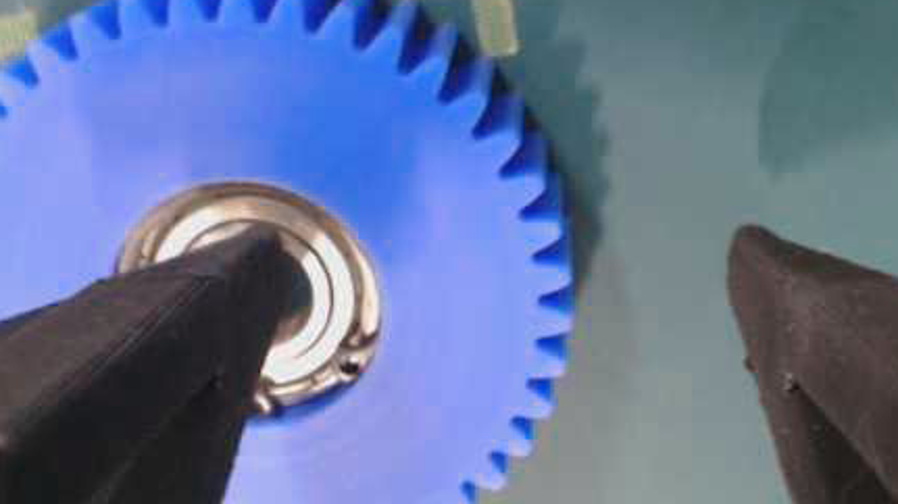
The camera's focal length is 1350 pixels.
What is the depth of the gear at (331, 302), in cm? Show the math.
Real size ≈ 8.1 cm
Opposite edges: (33, 47), (511, 456)
Apparent size = √((511 - 33)² + (456 - 47)²) = 629 px
Depth = focal length · real size / apparent size = 1350 · 8.1 / 629 = 17.4 cm
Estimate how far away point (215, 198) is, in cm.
17.4
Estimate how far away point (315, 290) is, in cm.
18.1
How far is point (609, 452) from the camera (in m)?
0.20
